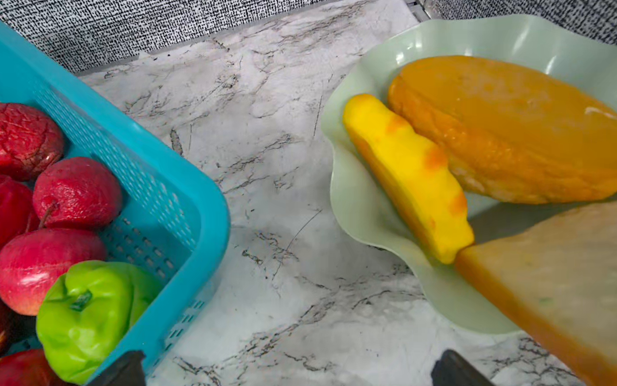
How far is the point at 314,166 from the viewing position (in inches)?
10.96

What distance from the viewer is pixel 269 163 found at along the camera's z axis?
28.4cm

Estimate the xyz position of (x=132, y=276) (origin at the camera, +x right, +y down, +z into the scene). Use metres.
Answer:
(-0.112, 0.050, 0.181)

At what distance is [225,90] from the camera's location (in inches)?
13.18

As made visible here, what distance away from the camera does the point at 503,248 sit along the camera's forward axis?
183 millimetres

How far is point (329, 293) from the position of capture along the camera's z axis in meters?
0.223

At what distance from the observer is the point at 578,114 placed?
20.7 cm

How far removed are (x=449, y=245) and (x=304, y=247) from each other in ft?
0.343

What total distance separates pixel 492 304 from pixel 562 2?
26.9 cm

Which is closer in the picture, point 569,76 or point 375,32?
point 569,76

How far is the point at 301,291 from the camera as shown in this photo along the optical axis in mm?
225

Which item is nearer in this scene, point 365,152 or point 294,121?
point 365,152

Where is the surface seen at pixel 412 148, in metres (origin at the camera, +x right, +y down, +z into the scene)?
(0.064, -0.025, 0.190)

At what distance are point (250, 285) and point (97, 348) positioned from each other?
103mm

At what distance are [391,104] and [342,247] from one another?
0.355 ft

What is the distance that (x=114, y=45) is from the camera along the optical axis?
39.1 centimetres

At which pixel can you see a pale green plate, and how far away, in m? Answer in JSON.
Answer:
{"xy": [354, 220], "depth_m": 0.194}

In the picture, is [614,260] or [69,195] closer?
[614,260]
